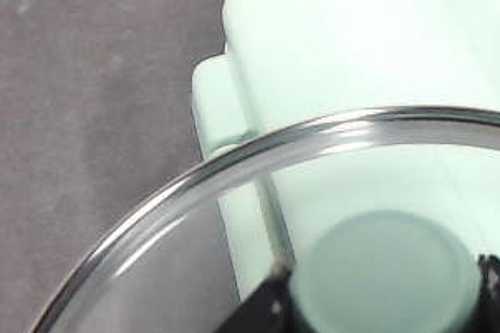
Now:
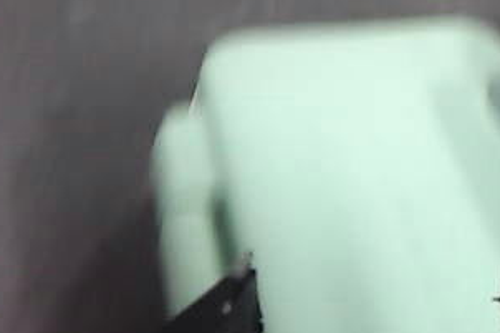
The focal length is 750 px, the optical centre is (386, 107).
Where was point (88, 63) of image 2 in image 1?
[137, 28]
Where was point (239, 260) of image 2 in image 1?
[277, 194]
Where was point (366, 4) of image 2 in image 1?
out of view
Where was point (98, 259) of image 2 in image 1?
hidden
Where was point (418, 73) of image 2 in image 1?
out of view
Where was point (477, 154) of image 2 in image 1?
out of view
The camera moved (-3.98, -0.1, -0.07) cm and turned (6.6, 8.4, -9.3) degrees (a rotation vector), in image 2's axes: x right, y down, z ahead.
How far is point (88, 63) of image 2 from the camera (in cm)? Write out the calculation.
Match in image 1: (137, 28)
Lens distortion: small
Without the rotation = (137, 28) rotated by (-6.6, -8.4, 9.3) degrees = (21, 62)
Disparity in x = 21 − 88 = -67 px
Pixels from centre = 21 − 386 = -365 px
Depth = (focal length × move right − pixels from centre × move ahead) ÷ disparity = (750 × (-3.98) − (-365) × (-0.07)) ÷ (-67) = (-2985 − 25.55) ÷ (-67) = -3010.55 ÷ (-67) = 44.9 cm
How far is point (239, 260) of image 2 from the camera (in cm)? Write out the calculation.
Match in image 1: (277, 194)
Lens distortion: small
Without the rotation = (277, 194) rotated by (-6.6, -8.4, 9.3) degrees = (138, 258)
Disparity in x = 138 − 239 = -101 px
Pixels from centre = 138 − 386 = -248 px
Depth = (focal length × move right − pixels from centre × move ahead) ÷ disparity = (750 × (-3.98) − (-248) × (-0.07)) ÷ (-101) = (-2985 − 17.36) ÷ (-101) = -3002.36 ÷ (-101) = 29.7 cm
